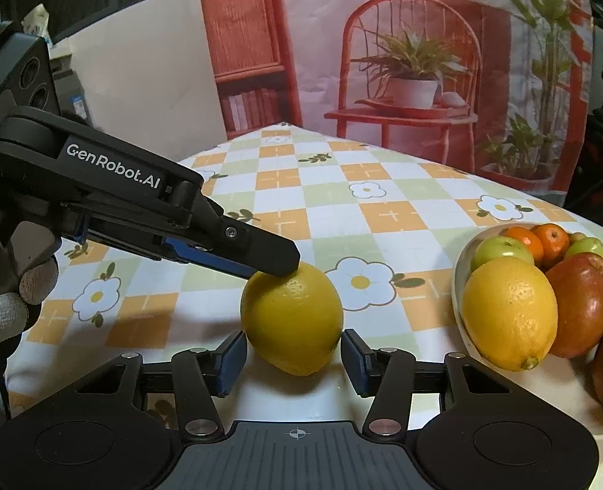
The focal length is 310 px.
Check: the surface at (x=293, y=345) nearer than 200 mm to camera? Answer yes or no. Yes
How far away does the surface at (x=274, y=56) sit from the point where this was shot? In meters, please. The surface at (x=274, y=56) sits about 0.683 m away.
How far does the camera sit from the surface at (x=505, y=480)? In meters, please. The depth is 0.034 m.
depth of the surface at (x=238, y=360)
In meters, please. Roughly 0.113 m.
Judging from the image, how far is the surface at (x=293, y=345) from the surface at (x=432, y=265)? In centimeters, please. Roughly 15.5 cm.
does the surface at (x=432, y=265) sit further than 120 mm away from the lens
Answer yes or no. Yes
